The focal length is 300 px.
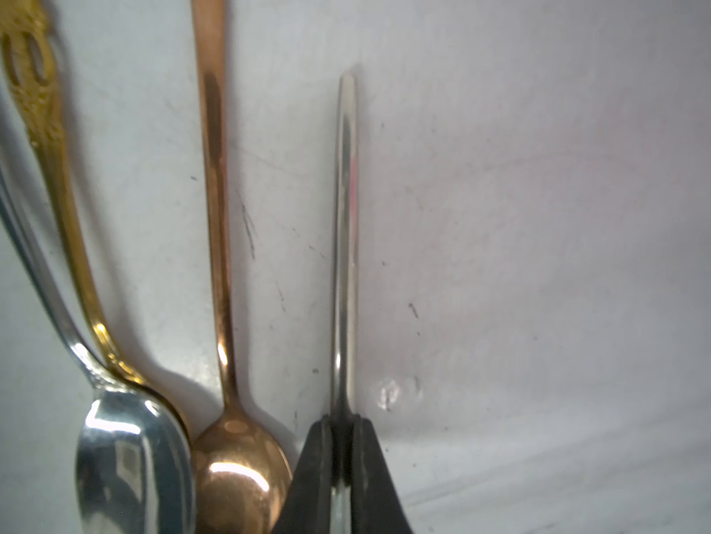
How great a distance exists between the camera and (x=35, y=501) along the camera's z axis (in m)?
0.093

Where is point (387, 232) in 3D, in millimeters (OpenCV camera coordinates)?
(9, -9, 84)

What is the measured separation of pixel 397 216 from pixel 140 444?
94 mm

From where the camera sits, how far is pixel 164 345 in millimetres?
85

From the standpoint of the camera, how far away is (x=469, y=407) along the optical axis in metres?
0.100

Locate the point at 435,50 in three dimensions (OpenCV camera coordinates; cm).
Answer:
(2.0, -5.0, 7.5)

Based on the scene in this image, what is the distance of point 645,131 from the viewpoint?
0.085 m

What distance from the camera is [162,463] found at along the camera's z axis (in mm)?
83

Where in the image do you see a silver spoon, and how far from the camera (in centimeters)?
[345, 232], 8.3 centimeters

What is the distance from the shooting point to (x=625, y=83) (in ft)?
0.266

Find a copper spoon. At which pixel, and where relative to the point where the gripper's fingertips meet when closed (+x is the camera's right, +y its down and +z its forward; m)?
(222, 277), offset (-0.033, -0.048, -0.013)

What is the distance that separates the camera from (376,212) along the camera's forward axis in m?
0.082

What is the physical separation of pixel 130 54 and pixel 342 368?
93 mm

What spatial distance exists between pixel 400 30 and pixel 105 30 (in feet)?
0.228

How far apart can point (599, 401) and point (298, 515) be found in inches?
4.09

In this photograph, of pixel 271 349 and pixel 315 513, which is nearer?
pixel 315 513

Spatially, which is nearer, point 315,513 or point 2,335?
point 315,513

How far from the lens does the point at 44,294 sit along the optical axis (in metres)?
0.077

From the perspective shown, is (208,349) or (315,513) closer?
(315,513)
